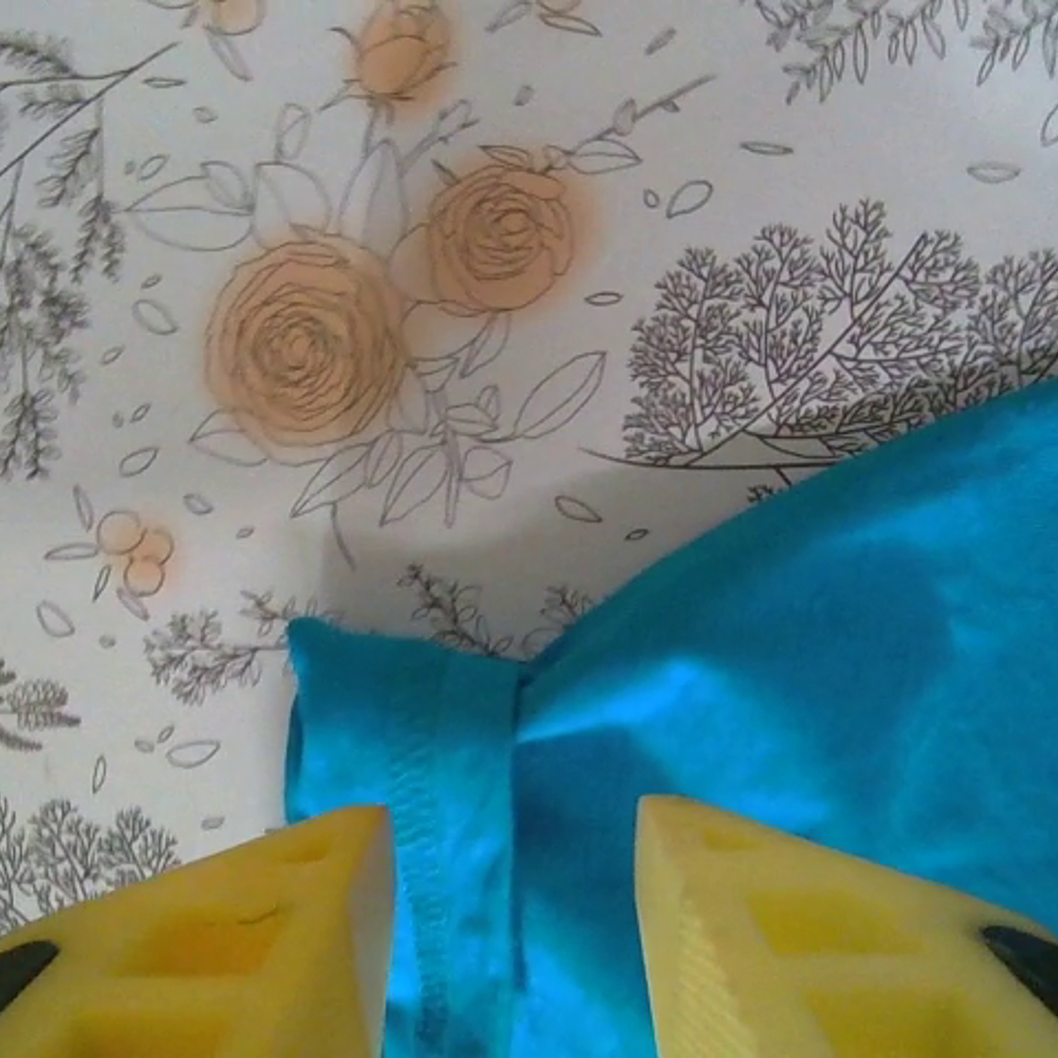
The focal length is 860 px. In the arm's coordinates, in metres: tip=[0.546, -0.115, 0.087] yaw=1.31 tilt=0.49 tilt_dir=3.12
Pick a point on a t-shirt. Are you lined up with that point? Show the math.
T-shirt: pixel (845, 596)
Going straight down, the gripper lands at: (549, 753)
Error right in the picture: about 0.047 m
Error up in the picture: about 0.024 m
Picture right, in the arm's axes = (cos(yaw), sin(yaw)) = (cos(1.31), sin(1.31)) = (0.258, 0.966)
Picture up, in the arm's axes = (-sin(yaw), cos(yaw)) = (-0.966, 0.258)
Move = error right * picture right + error up * picture up = 0.047 * (0.258, 0.966) + 0.024 * (-0.966, 0.258) = (-0.011, 0.052) m
New position = tip + move = (0.546, -0.115) + (-0.011, 0.052) = (0.535, -0.063) m
Length of the move = sqrt((-0.011)^2 + 0.052^2) = 0.053 m
Lined up (within 0.02 m)? 0.053 >= 0.02, so no
